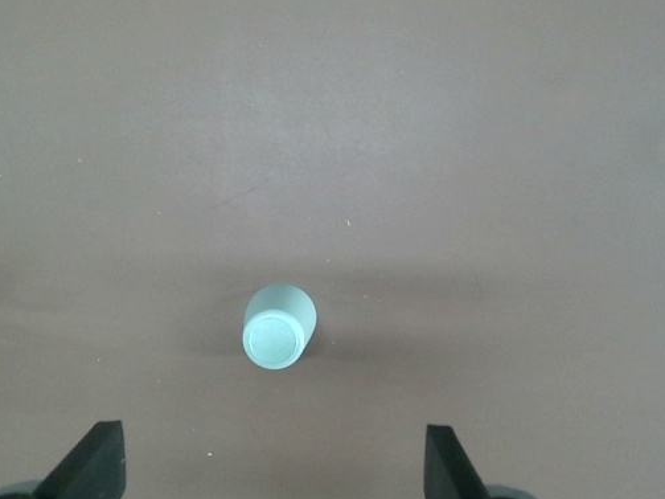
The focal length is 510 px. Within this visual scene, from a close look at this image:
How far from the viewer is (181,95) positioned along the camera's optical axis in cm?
51.6

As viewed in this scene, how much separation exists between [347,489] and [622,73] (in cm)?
52.6

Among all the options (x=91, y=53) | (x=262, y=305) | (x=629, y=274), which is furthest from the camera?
(x=629, y=274)

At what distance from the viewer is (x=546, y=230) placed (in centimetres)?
54.0

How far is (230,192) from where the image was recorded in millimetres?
529

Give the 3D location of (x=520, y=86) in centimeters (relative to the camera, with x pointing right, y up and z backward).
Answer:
(18.9, 16.4, -52.2)

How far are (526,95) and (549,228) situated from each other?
5.41 inches

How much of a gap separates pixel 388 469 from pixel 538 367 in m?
0.200

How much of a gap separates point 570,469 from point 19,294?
63.5 cm

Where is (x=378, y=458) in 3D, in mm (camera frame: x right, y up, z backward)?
(51, -232, -568)

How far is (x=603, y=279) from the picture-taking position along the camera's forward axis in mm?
548

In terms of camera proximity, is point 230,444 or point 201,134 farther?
point 230,444

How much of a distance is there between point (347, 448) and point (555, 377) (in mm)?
240

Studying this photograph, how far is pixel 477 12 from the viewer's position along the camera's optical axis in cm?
51.2

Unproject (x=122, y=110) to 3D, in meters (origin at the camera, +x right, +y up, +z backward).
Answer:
(-0.216, 0.143, -0.517)

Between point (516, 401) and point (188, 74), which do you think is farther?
point (516, 401)

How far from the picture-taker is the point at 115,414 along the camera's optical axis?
556 mm

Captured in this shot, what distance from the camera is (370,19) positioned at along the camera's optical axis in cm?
51.1

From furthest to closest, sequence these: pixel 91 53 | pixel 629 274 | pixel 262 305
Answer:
pixel 629 274 → pixel 91 53 → pixel 262 305

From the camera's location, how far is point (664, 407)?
0.566 m

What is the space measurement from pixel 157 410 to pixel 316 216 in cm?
27.7

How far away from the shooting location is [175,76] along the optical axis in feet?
1.685

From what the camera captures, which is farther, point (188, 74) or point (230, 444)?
point (230, 444)
